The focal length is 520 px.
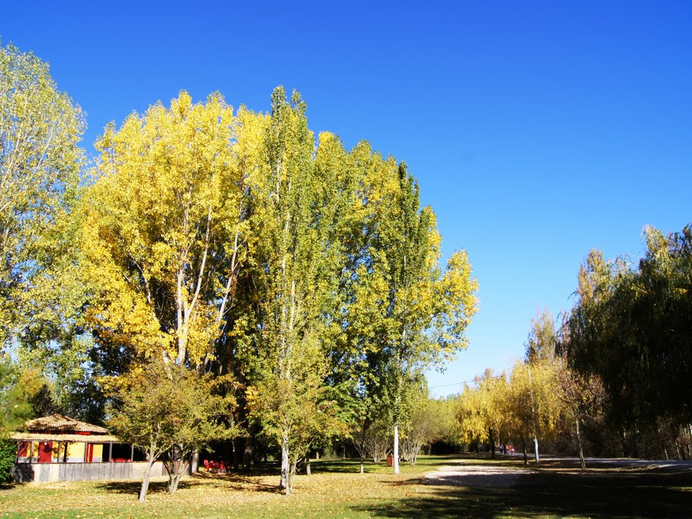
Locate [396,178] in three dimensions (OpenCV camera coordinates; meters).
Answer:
(3.37, -5.40, 35.00)

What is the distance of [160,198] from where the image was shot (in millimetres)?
25380

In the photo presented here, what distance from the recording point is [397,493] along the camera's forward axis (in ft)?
67.4

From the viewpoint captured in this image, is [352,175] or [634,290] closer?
[634,290]

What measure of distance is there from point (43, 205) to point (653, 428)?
30098 mm

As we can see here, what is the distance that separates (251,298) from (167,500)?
12470 mm

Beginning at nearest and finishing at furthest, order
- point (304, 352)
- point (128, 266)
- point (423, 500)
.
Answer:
1. point (423, 500)
2. point (304, 352)
3. point (128, 266)

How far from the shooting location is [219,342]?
32.3 m

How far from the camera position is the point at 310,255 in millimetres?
25411

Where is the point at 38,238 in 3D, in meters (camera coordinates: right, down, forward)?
(-14.40, -0.99, 24.63)

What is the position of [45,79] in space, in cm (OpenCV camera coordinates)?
(-1468, -878, 2568)

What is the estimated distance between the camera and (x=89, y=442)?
105 ft

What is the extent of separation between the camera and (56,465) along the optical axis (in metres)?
27.5

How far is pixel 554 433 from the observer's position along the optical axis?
4073cm

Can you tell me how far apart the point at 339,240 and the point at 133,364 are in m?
12.7

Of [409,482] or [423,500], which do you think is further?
[409,482]

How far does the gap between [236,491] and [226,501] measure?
4131mm

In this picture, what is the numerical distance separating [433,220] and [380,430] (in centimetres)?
1490

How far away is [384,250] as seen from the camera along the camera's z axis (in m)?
33.3

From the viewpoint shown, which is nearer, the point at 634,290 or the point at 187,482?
the point at 634,290

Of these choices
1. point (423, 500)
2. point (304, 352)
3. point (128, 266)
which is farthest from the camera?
point (128, 266)

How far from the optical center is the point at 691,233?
64.6 ft

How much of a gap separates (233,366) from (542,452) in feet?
182
